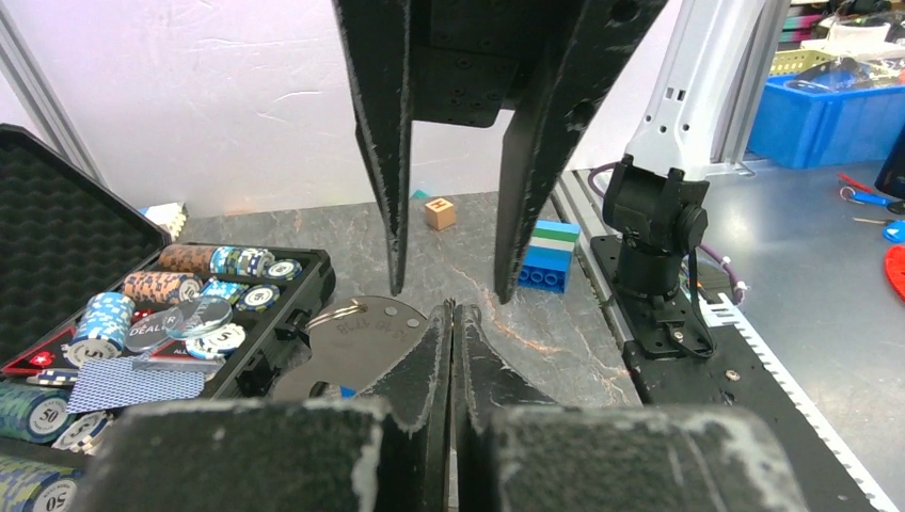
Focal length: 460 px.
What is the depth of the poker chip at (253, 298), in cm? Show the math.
Real size ≈ 3.7 cm
Edges: (240, 298), (278, 298)
Size in the image = 278 − 240 = 38 px
Distance from the camera = focal length × real size ÷ size in the image = 460 × 3.7 ÷ 38 = 44.8 cm
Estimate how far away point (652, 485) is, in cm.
3.0
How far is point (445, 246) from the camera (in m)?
0.609
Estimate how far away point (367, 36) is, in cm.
12.5
